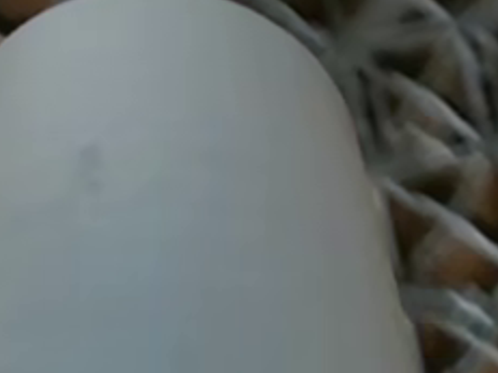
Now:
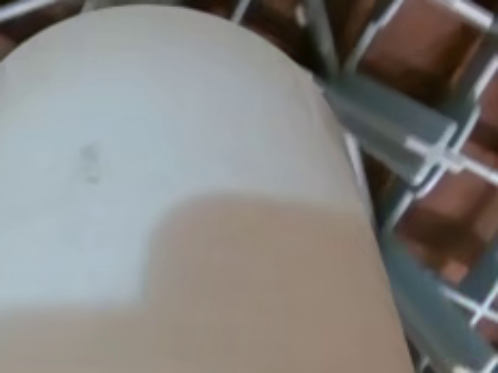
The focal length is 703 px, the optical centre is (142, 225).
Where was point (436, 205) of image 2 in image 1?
out of view
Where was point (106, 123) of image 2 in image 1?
moved
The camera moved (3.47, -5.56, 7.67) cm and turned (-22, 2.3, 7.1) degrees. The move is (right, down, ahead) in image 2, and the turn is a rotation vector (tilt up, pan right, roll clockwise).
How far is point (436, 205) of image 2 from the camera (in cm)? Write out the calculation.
In image 1: out of view, so can't triangulate
Estimated depth ≈ 23.1 cm
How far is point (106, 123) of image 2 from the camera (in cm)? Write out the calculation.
In image 1: it moved, so can't triangulate
Estimated depth ≈ 8.6 cm
